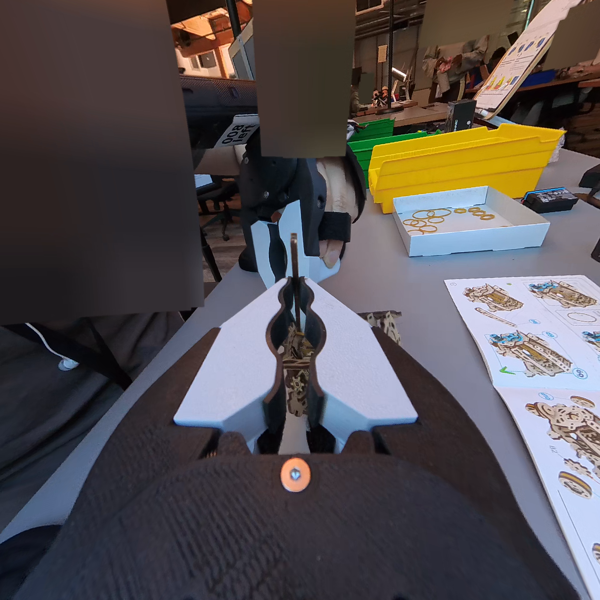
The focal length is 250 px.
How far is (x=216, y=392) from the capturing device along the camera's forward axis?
71mm

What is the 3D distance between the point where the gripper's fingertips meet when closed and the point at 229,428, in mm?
102

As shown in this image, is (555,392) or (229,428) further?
(555,392)

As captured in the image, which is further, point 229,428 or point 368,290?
point 368,290

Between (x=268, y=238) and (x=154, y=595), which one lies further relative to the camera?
(x=268, y=238)

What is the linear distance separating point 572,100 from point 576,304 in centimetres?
460.0

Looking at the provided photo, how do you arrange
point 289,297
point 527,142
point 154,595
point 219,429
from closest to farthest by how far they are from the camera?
point 154,595, point 219,429, point 289,297, point 527,142

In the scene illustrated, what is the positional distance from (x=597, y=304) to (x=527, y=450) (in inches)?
7.47

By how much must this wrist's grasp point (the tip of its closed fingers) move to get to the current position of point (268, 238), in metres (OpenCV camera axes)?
(-0.024, -0.037, 0.053)

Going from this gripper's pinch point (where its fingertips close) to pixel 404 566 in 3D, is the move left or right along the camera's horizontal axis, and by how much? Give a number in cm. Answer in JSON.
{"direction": "right", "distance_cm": 1.8}

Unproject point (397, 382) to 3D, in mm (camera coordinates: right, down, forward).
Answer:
(28, 24, 74)

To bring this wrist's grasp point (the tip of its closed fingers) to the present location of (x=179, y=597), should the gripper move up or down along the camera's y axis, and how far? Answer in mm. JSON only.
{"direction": "down", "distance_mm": 57}

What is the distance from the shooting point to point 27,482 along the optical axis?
0.237m

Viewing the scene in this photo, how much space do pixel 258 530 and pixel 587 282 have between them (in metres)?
0.398

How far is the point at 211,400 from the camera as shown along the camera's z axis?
0.226 ft

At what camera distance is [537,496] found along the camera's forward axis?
146mm

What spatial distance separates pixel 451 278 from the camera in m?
0.320

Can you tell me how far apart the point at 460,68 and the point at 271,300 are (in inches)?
188.62

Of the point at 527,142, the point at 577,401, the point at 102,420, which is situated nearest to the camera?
the point at 577,401

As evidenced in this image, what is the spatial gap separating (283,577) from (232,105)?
8.17 inches

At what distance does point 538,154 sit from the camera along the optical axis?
0.422 m

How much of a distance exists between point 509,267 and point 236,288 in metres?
0.373

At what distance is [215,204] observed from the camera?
2.740 m

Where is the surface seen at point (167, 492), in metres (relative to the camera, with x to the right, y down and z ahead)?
(-0.025, 0.037, 0.048)

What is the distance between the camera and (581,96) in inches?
113.75

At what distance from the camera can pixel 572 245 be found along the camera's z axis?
1.085 ft

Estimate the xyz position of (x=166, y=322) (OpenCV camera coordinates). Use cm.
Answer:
(-19.4, 3.3, 36.5)
